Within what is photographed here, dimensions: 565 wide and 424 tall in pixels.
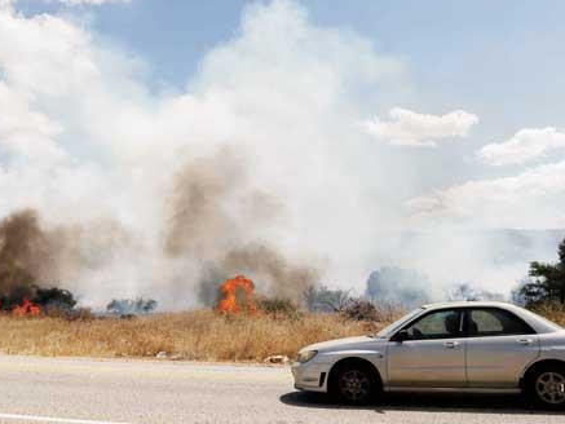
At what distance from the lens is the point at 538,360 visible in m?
8.03

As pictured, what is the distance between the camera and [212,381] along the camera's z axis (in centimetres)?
993

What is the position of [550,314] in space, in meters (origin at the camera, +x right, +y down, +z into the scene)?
(7.33, 2.83, 18.34)

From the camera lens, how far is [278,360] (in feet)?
44.9

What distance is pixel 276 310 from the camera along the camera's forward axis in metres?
25.7

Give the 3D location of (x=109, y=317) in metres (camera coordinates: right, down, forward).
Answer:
(-8.07, 4.91, 29.79)

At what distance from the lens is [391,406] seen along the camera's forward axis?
7927mm

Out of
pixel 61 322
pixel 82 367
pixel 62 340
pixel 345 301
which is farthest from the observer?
pixel 61 322

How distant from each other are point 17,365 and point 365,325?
1032 cm

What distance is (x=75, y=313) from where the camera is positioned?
1230 inches

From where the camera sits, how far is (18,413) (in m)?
7.24

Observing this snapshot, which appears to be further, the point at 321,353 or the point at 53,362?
the point at 53,362

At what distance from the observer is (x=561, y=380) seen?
26.2 feet

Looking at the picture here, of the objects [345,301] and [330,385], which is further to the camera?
[345,301]

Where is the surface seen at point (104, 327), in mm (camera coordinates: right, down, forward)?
(-5894, 3827, 21119)

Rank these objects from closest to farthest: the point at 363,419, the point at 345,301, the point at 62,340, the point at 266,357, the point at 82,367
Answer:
the point at 363,419 < the point at 82,367 < the point at 266,357 < the point at 62,340 < the point at 345,301

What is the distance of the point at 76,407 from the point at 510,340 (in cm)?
530

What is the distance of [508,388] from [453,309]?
3.69 ft

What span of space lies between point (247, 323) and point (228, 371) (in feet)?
25.4

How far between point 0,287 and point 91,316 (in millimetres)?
29096

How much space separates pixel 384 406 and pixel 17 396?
478 cm

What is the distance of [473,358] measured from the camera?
808 cm

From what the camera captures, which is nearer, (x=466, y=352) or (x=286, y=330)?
(x=466, y=352)
